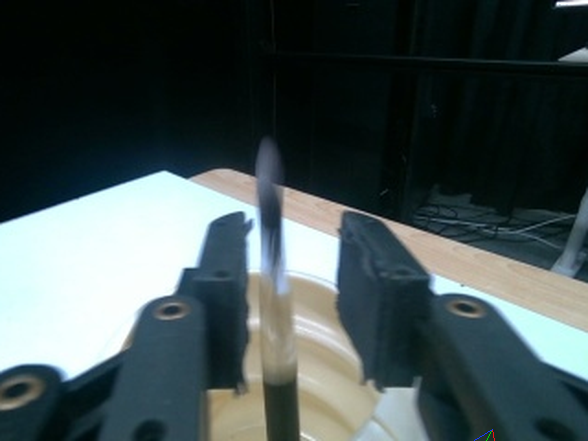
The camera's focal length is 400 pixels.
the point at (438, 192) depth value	2075 millimeters
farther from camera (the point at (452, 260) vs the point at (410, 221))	the point at (410, 221)
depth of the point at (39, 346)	251 millimeters
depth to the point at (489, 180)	1906 millimeters
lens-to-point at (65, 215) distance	418 millimeters
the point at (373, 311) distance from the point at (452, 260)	332 millimeters
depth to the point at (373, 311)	79 millimeters
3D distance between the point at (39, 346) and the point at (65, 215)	206 millimeters
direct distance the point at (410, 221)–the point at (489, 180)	443 millimeters
